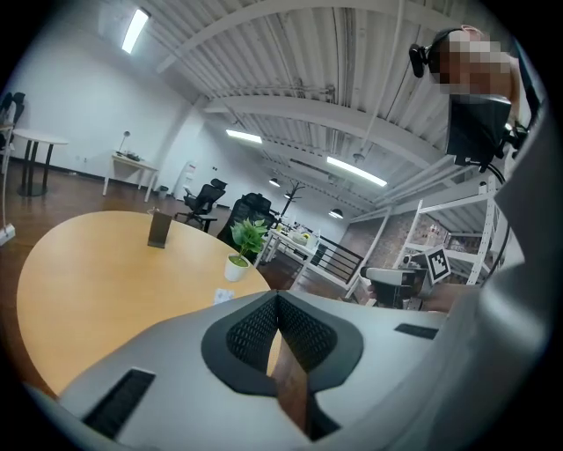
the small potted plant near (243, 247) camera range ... 1.9 ft
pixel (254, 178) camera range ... 18.4 ft
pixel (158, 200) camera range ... 8.5 ft
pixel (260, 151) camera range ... 17.2 ft
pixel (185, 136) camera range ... 9.2 ft
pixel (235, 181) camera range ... 18.3 ft
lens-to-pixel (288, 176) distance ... 17.7 ft
